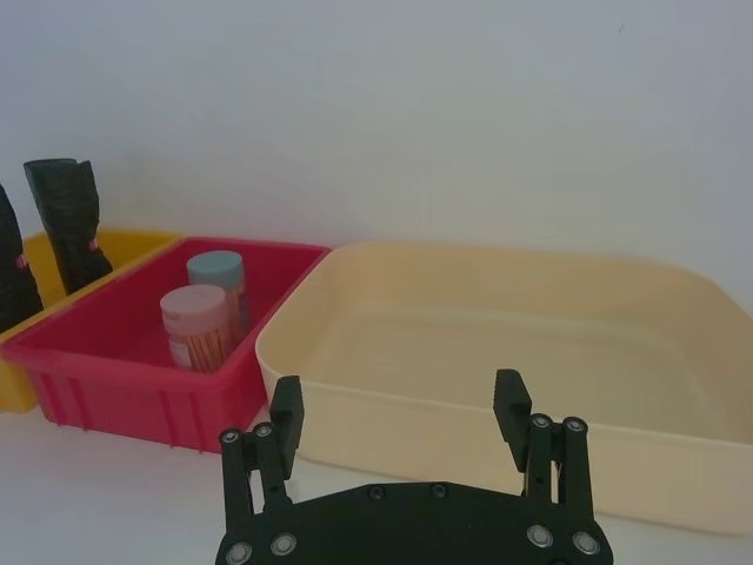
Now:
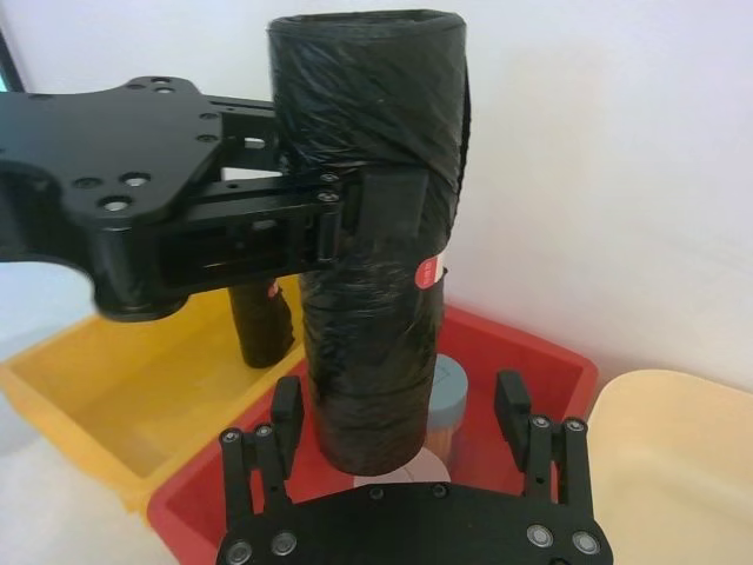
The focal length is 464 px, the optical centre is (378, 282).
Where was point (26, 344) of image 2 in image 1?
out of view
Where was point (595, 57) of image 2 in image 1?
[282, 45]
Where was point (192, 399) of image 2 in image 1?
hidden
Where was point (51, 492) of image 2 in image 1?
out of view
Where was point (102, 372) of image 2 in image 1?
out of view
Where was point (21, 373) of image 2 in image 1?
out of view
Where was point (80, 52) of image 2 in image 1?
out of view
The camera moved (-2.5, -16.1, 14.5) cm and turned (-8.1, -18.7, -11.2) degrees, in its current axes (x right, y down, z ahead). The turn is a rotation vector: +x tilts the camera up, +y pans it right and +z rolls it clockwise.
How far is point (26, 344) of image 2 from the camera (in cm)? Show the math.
Same point in image 1: out of view, so can't triangulate
Estimated depth ≈ 48.0 cm
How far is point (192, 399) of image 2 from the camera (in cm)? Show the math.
Same point in image 1: hidden, so can't triangulate
Estimated depth ≈ 40.6 cm
